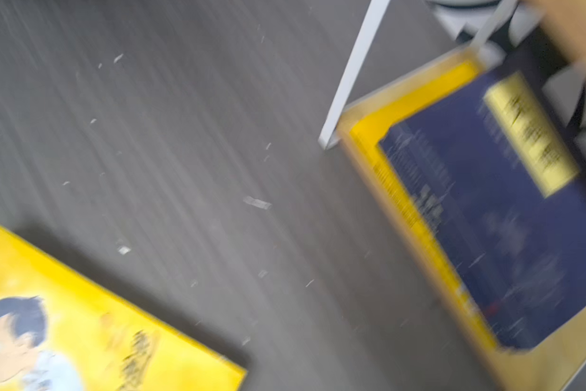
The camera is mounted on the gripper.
Express, in the camera's frame, the shift needed to bring the dark blue book seen at <535, 240> to the location of the yellow cartoon book seen at <29, 383>: left/right, up/down, forward/back.
Answer:
Left: 36.6 cm, down: 9.1 cm, back: 2.4 cm
I'm curious, is the dark blue book seen at <535, 240> narrower than 9 cm? (yes/no)
Answer:
No
